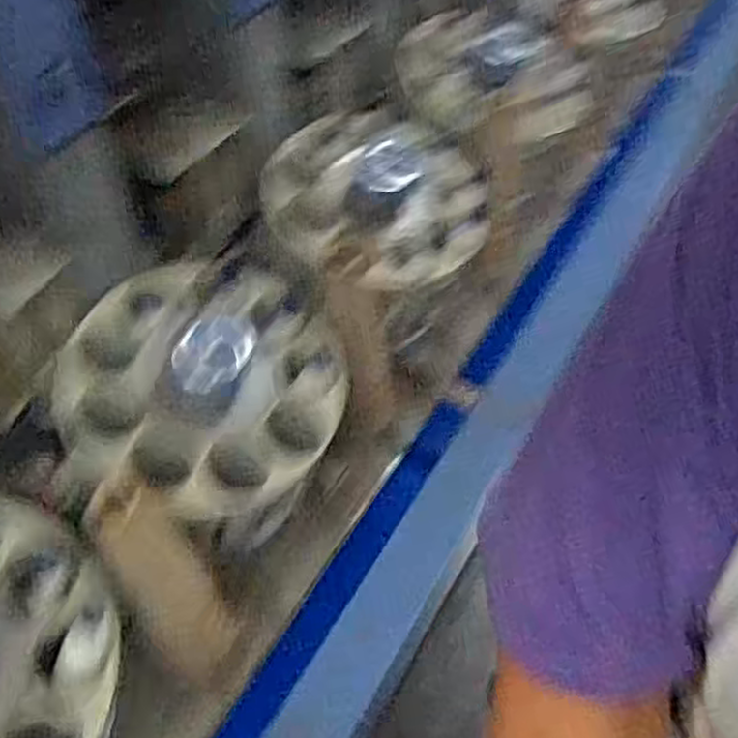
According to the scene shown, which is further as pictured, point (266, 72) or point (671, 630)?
point (266, 72)

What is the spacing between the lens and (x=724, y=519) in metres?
0.29

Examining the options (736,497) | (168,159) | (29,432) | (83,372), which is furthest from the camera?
(168,159)

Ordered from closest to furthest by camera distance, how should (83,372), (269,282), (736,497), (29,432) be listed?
(736,497), (83,372), (269,282), (29,432)

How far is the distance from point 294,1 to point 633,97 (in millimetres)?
1111

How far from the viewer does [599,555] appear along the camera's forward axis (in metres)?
0.31

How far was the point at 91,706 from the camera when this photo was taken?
0.55m

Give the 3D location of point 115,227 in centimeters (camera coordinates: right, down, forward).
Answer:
(-31.4, -17.5, 95.0)

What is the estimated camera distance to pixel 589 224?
1.72 m

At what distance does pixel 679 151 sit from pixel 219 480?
1.71m

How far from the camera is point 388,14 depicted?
4.236ft

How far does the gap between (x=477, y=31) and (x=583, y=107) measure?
17.2 cm

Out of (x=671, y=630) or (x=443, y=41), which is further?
(x=443, y=41)

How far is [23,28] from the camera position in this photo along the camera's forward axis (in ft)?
2.44

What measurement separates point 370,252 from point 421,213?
0.08 meters

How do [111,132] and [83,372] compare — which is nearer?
[83,372]

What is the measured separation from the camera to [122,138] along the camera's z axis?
2.963ft

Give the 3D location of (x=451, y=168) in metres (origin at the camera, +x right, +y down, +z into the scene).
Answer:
(0.096, -0.235, 0.903)

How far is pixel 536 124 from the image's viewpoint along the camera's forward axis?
98.8 centimetres

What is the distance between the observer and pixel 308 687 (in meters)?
1.07

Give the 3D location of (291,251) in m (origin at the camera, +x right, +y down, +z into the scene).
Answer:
(-0.082, -0.124, 0.811)

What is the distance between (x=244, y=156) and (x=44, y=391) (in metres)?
0.39

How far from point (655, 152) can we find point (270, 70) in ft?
3.87
